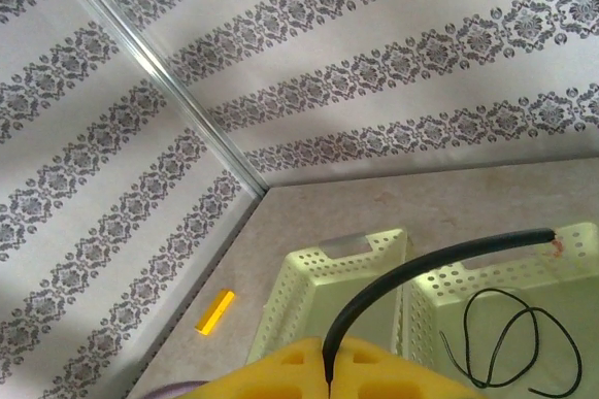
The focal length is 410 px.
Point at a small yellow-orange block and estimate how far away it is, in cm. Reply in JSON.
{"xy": [206, 323], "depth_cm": 74.5}
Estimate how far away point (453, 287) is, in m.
0.496
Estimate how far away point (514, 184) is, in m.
0.596
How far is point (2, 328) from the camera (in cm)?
66.7
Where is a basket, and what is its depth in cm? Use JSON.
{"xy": [585, 289], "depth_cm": 43.6}
